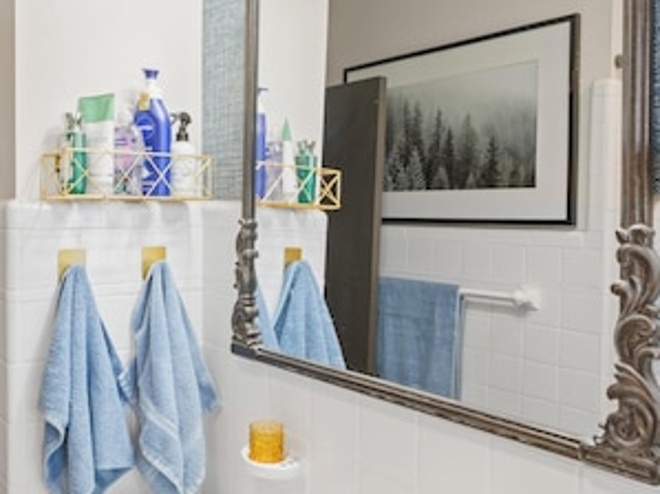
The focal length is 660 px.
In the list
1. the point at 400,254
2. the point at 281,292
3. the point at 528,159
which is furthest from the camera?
the point at 281,292

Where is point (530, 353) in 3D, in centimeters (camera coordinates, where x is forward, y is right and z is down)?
(89, 24, 13)

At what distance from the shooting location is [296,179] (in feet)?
4.02

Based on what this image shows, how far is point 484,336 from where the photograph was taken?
3.08ft

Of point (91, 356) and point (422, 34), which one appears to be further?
point (91, 356)

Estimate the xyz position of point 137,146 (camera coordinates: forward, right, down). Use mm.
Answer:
(1240, -380, -198)

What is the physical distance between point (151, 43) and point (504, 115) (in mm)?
775

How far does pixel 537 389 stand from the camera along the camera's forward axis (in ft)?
2.90

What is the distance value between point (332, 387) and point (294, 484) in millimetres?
215

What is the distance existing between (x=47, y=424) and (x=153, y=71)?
71 cm

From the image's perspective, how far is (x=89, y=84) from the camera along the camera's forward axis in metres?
1.24

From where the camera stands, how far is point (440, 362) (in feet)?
3.24

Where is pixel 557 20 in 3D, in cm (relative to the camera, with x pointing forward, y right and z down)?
(86, 27, -28)

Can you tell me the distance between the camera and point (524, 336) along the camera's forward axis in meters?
0.90

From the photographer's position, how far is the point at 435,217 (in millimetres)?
1010

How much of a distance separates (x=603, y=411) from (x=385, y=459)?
0.35m

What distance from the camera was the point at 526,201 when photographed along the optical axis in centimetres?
90

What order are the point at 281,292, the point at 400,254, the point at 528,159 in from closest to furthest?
the point at 528,159 < the point at 400,254 < the point at 281,292

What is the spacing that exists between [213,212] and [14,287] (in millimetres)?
441

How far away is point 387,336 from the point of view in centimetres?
106

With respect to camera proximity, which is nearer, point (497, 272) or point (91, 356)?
point (497, 272)

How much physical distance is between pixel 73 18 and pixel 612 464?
1133 mm

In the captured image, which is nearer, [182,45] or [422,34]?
[422,34]
